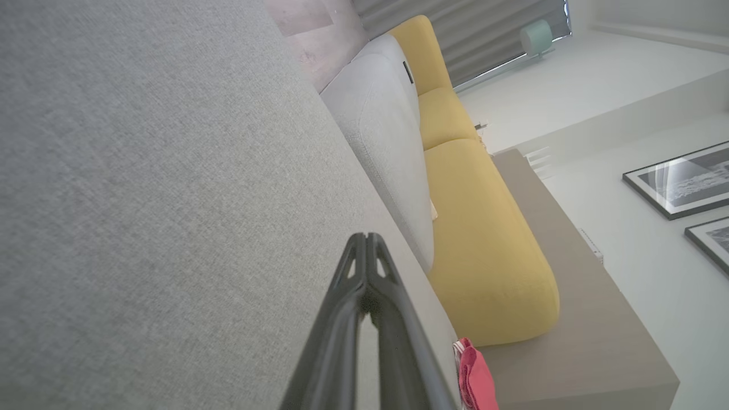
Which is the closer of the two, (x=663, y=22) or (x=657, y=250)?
(x=657, y=250)

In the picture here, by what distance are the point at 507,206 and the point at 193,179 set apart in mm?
1132

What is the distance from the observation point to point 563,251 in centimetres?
112.8

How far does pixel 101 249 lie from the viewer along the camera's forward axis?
114 millimetres

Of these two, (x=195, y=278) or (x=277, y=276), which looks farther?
(x=277, y=276)

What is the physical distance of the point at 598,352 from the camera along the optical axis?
801 mm

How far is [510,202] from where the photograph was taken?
1117mm

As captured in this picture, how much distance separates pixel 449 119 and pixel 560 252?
1.16 meters

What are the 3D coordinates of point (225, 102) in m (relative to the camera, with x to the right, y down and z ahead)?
(-0.101, -0.083, 0.200)

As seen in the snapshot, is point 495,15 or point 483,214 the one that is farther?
point 495,15

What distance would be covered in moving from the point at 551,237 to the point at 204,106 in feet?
4.57

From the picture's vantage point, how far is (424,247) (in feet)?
2.77

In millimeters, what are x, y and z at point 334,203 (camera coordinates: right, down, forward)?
(-32, -14, 297)

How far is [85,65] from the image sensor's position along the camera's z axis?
12.5 cm

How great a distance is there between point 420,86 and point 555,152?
1388 millimetres

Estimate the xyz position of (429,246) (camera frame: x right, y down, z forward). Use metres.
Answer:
(0.211, 0.096, 0.899)

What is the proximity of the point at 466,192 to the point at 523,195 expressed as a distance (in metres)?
0.49

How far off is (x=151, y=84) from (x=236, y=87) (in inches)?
2.81

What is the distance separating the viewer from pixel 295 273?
211mm

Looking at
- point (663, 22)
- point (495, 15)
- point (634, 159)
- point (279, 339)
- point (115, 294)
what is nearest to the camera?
point (115, 294)

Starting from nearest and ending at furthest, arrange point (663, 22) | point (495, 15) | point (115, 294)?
point (115, 294)
point (663, 22)
point (495, 15)

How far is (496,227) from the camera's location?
0.99 m

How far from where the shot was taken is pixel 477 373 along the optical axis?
0.57 meters
